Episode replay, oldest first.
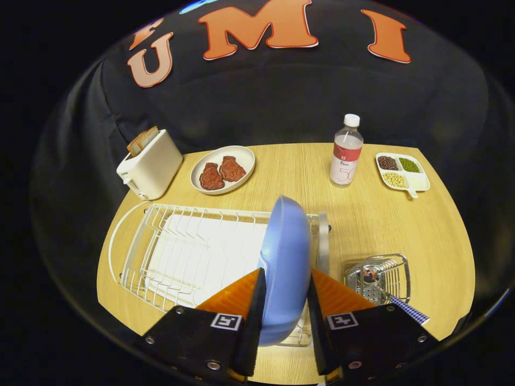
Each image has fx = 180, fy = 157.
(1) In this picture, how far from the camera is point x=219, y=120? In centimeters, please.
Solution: Point x=219, y=120 sits about 58.0 centimetres away.
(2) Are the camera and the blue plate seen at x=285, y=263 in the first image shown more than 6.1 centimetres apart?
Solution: Yes.
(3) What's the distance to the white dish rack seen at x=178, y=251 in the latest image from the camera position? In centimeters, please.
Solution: Depth: 33.1 centimetres.
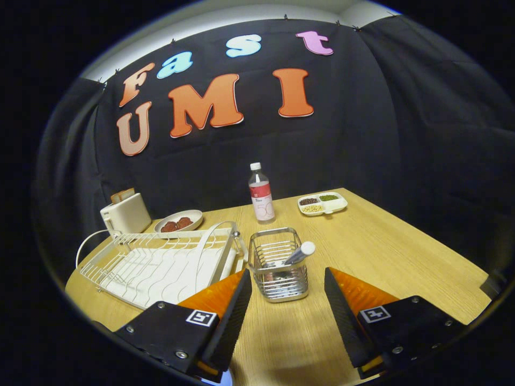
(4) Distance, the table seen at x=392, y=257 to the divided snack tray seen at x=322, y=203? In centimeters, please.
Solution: About 29.4 centimetres apart.
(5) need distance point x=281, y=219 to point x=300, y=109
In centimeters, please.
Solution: Around 52.9 centimetres.
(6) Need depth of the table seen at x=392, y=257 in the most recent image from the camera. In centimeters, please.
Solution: Maybe 22.1 centimetres.
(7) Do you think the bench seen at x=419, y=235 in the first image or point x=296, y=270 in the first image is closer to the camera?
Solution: Point x=296, y=270 in the first image is the nearer one.
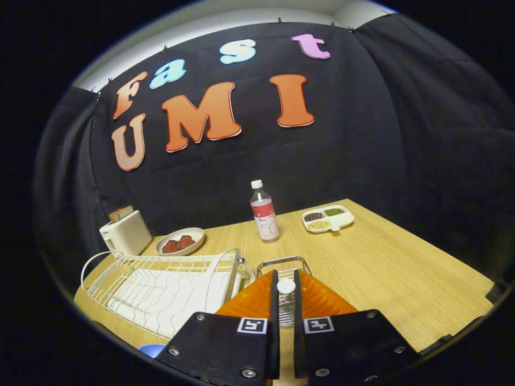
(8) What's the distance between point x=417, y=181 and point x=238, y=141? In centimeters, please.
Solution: They're about 84.2 centimetres apart.
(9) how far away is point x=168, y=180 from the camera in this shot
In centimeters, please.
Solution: It's roughly 70.9 centimetres from the lens.
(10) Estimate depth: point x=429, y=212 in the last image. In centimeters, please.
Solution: It's roughly 50.8 centimetres from the lens.
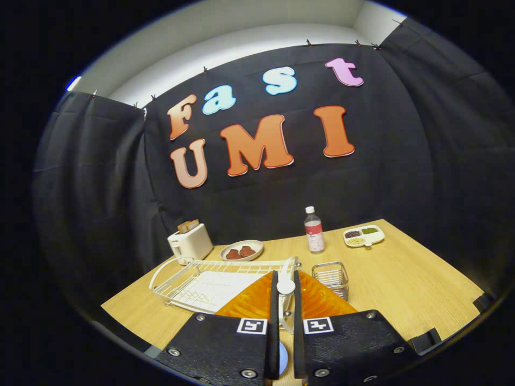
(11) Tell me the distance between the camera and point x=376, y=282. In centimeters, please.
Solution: About 29.3 centimetres.
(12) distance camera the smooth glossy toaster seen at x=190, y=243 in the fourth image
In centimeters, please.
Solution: It's about 65.7 centimetres away.
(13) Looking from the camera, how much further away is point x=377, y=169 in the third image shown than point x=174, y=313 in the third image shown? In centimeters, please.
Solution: Close to 44.1 centimetres.
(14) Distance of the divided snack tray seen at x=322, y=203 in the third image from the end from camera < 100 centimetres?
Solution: Yes.
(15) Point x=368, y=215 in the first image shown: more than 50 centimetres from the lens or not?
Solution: No.
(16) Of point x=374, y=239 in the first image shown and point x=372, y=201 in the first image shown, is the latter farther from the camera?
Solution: Yes.
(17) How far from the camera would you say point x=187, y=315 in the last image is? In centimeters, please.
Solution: Approximately 32.3 centimetres.
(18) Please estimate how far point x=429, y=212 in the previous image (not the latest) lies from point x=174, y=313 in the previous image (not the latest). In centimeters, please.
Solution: I'd say 100.6 centimetres.
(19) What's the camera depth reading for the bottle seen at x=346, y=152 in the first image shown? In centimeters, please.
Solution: The depth is 28.5 centimetres.
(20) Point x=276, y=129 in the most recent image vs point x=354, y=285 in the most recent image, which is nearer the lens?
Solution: Point x=354, y=285 in the most recent image is nearer the lens.
